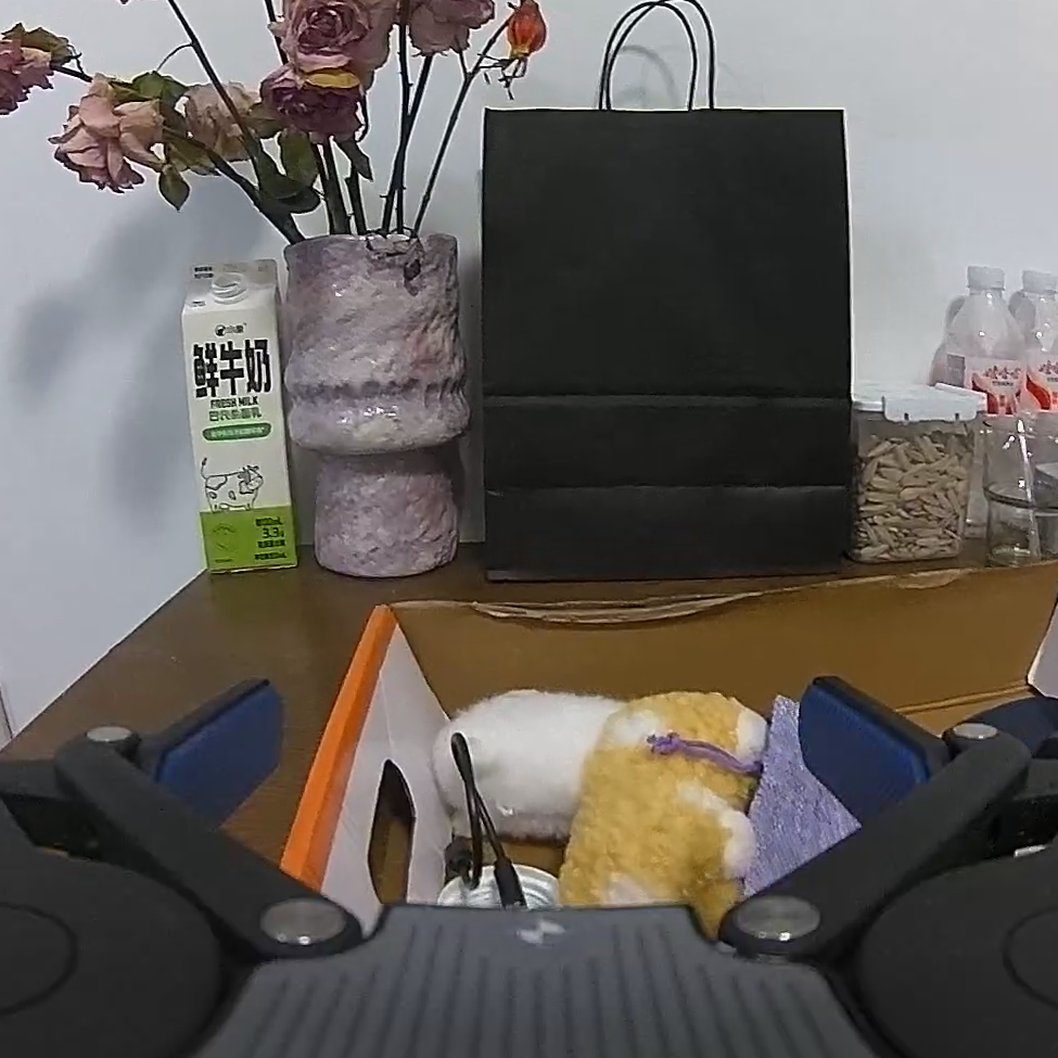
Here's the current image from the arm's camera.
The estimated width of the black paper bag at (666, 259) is 24.7 centimetres.
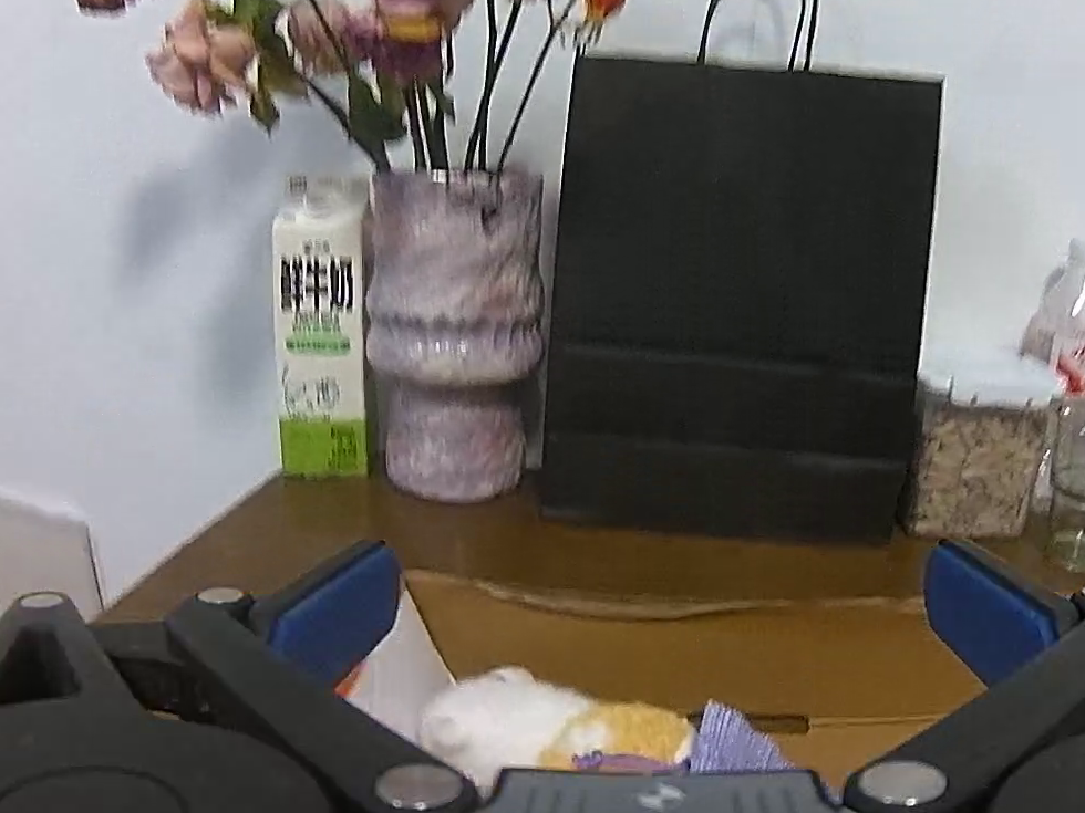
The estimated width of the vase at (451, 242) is 12.7 centimetres.
